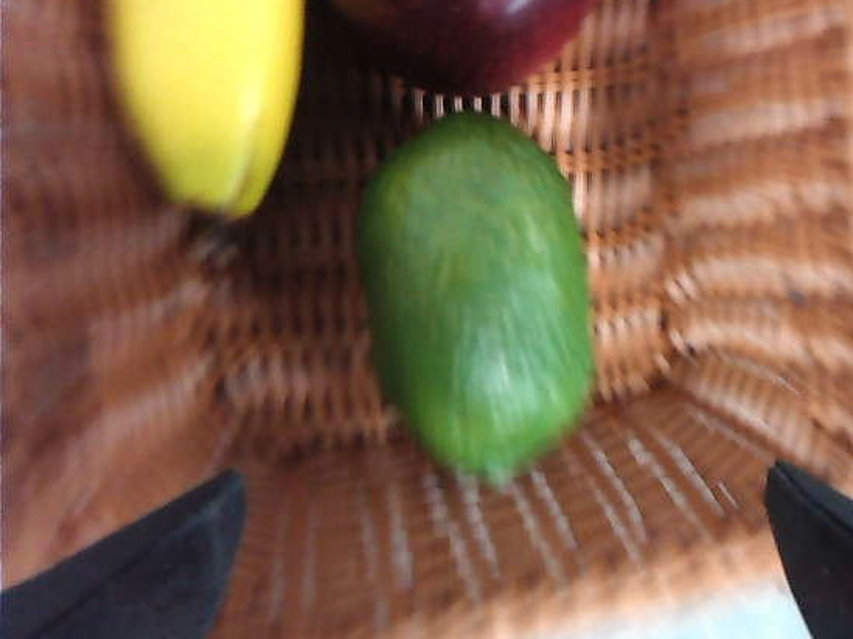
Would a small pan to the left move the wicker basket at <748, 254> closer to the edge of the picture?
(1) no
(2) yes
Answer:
2
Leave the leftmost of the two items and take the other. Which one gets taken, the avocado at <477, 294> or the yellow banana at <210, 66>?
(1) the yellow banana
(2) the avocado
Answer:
2
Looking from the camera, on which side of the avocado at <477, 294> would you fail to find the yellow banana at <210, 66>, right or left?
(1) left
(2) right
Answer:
2
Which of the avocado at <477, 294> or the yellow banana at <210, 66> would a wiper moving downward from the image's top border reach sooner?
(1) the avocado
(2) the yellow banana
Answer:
2
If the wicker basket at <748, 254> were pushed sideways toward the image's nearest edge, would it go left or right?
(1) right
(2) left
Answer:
1
